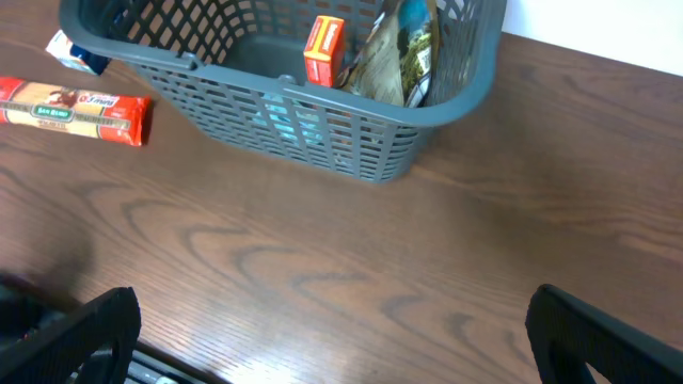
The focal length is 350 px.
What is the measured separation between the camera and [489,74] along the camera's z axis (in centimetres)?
29.8

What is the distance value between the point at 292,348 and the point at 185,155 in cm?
36.4

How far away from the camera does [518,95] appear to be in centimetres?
61.6

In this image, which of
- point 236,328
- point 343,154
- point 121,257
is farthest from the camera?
point 121,257

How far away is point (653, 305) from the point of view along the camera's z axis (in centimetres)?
48.6

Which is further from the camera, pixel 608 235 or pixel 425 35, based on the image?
pixel 608 235

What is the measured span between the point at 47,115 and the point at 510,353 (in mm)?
834

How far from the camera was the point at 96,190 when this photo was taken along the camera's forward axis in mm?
578

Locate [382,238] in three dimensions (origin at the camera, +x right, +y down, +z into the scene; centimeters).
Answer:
(6.8, 7.4, 53.4)

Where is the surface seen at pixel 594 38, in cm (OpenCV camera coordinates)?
(46.2, -27.3, 61.7)

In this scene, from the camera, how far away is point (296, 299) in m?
0.507

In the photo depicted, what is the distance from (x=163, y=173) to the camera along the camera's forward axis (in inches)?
23.00

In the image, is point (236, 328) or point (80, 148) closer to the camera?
point (236, 328)

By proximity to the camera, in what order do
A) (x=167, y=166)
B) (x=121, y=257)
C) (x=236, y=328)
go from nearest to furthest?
(x=236, y=328)
(x=121, y=257)
(x=167, y=166)

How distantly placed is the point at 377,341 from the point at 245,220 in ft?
0.881

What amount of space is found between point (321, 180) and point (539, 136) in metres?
0.378

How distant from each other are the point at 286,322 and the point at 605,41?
0.727 metres

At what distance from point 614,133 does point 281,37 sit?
0.604 meters

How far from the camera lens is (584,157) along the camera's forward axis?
569 millimetres

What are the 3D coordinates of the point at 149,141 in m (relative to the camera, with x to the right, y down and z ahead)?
(-0.332, -0.087, 0.607)

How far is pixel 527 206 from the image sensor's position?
21.40 inches

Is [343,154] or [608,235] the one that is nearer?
[343,154]

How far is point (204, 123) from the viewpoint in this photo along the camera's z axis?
505 millimetres
